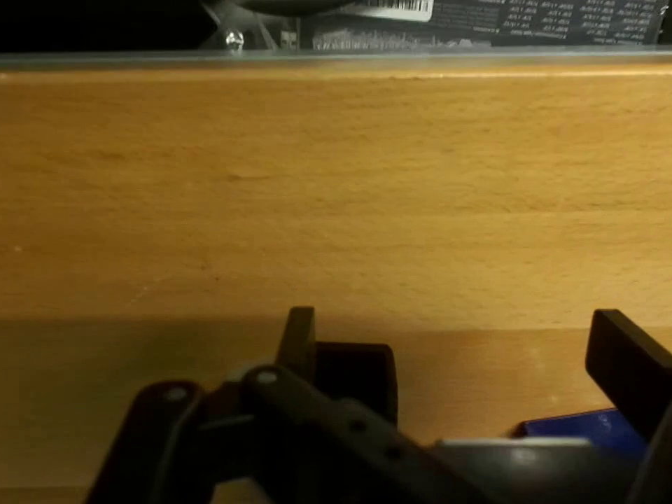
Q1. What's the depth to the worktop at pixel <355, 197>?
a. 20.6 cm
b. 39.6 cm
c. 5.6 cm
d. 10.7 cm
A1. a. 20.6 cm

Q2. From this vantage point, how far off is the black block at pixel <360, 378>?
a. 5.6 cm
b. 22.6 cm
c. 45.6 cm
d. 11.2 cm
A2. b. 22.6 cm

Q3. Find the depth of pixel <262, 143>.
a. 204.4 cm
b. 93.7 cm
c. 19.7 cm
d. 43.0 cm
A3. c. 19.7 cm

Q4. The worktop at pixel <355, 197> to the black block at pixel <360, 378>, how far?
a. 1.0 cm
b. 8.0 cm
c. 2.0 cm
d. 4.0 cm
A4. b. 8.0 cm

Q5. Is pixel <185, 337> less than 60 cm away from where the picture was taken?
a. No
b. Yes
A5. b. Yes

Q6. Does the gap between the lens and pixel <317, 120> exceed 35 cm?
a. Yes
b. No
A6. b. No

